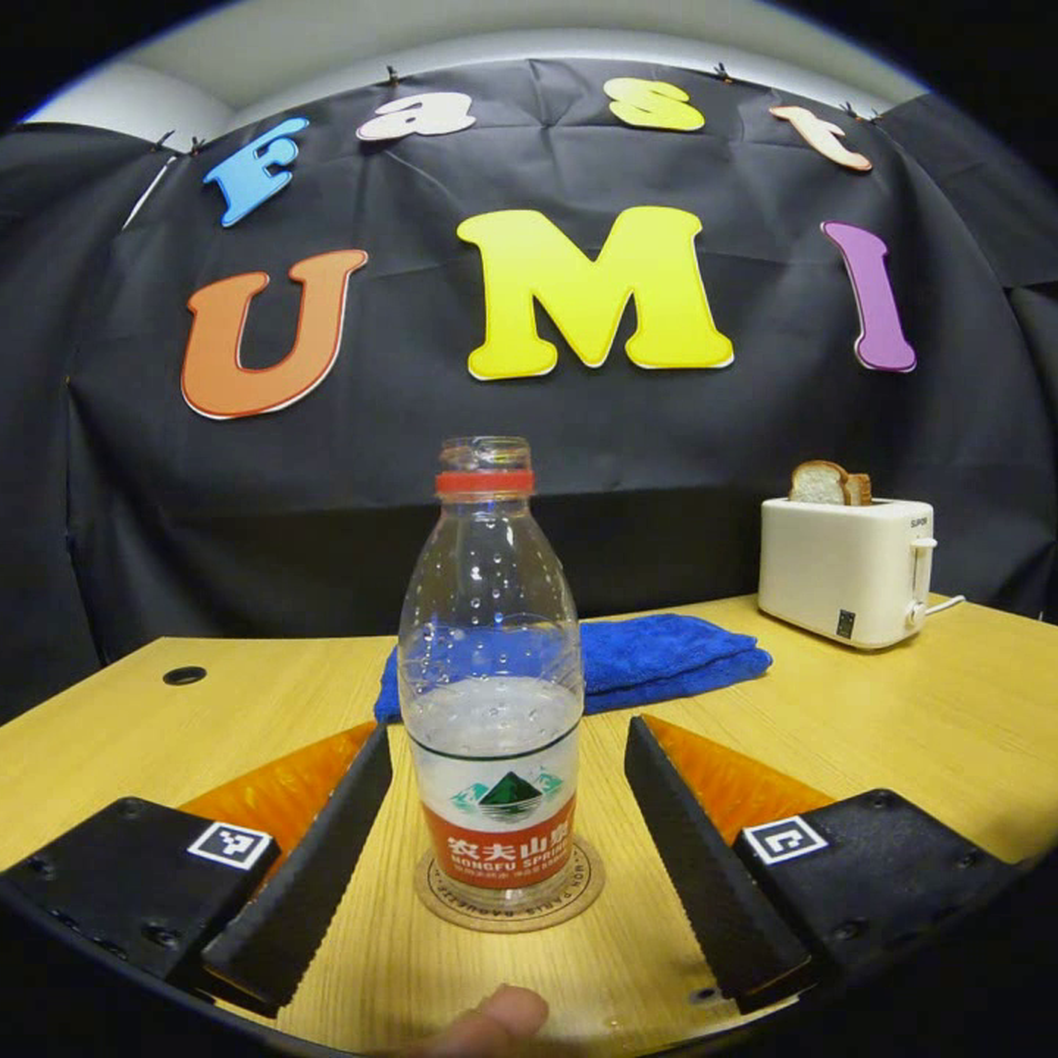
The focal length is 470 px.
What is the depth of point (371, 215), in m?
0.49
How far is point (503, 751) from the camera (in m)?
0.11
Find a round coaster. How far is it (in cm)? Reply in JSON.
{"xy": [585, 872], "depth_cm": 15.0}
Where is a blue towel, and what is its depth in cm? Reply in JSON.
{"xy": [664, 656], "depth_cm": 34.5}
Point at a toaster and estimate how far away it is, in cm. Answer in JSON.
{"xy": [847, 556], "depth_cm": 35.0}
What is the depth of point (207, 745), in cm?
26.0
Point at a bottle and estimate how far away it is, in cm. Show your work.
Location: (488, 614)
Edges: (397, 674), (582, 674)
Size in the image = 582 - 397 = 185 px
Actual size ≈ 5.0 cm
Depth = focal length · actual size / size in the image = 470 · 5.0 / 185 = 12.7 cm
